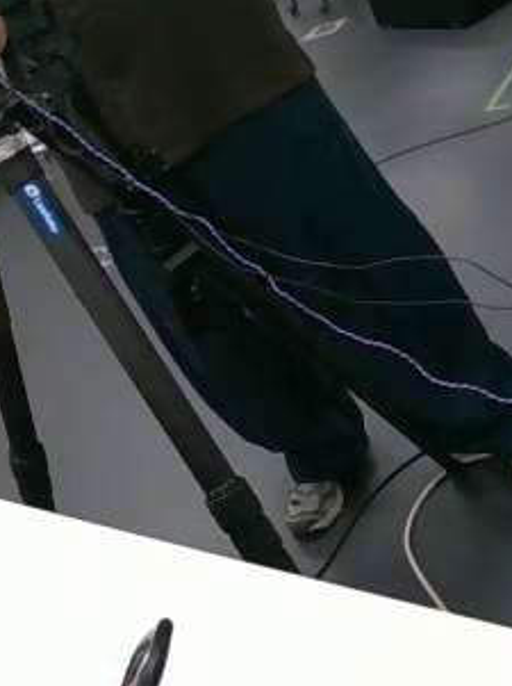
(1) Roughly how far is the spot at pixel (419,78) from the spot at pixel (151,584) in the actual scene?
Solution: 306.6 cm.
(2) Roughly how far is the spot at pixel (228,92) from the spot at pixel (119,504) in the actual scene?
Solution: 121.8 cm.
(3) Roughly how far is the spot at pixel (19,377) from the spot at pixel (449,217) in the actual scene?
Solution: 163.8 cm.
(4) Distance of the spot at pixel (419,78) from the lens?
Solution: 342.1 cm.
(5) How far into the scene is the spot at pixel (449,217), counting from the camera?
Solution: 249.3 cm.
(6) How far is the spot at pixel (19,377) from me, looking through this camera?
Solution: 112.7 cm.
